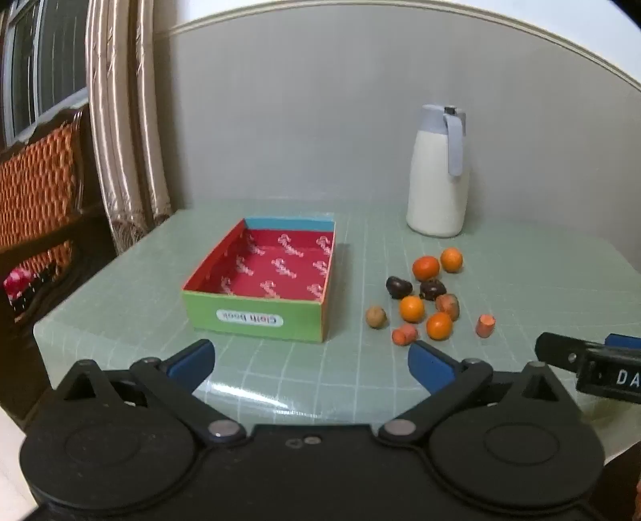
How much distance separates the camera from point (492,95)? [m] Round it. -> Roughly 0.51 m.
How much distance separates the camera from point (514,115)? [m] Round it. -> Roughly 0.52 m.
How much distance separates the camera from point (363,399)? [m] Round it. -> Roughly 0.25 m.
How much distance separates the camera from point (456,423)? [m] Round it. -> Roughly 0.06 m.
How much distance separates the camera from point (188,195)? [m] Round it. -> Roughly 0.78 m.
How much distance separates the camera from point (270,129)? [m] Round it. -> Roughly 0.66 m.
